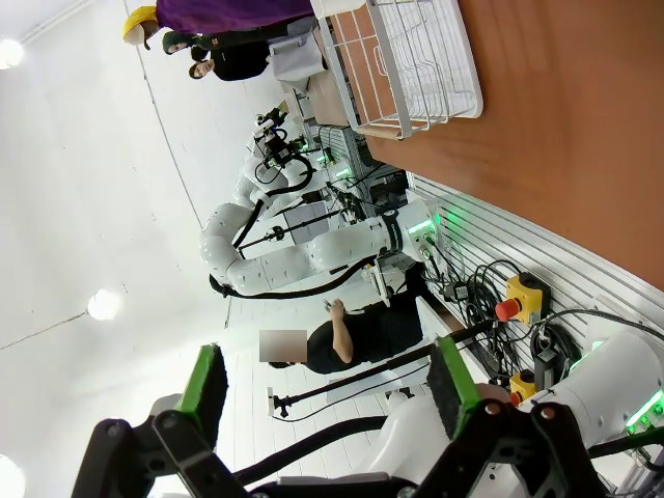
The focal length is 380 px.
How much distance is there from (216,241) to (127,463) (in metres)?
1.029

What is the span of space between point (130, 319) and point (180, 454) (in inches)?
221.37

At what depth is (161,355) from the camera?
4196 mm

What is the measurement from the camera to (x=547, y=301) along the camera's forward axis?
0.650 meters

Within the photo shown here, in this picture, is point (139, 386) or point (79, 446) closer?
point (79, 446)

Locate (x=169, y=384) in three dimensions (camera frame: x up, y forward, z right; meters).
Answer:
(-1.420, 3.706, -1.790)

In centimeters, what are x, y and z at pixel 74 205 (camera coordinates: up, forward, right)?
(66.5, 422.7, -349.9)

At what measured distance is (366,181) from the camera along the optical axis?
7.008ft

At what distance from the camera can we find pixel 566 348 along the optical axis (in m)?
0.604

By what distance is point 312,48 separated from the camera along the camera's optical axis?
2.069 m

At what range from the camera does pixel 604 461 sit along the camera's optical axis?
1.657 feet

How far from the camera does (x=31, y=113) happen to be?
367.2 centimetres

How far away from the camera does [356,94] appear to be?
1.150 m

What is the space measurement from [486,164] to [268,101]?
462.2 cm

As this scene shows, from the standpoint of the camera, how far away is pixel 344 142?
207.5cm

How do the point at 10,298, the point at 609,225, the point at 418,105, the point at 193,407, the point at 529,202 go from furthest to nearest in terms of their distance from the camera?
1. the point at 10,298
2. the point at 418,105
3. the point at 529,202
4. the point at 609,225
5. the point at 193,407

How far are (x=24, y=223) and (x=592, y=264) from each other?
5889mm

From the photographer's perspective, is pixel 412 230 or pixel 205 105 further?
pixel 205 105

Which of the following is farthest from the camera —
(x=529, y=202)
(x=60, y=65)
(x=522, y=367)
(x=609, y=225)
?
(x=60, y=65)

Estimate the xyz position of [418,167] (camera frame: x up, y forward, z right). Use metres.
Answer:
(0.209, 0.868, 0.205)

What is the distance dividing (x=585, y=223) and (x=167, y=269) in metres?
5.179

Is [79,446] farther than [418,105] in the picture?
Yes

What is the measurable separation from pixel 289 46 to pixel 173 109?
9.375 ft
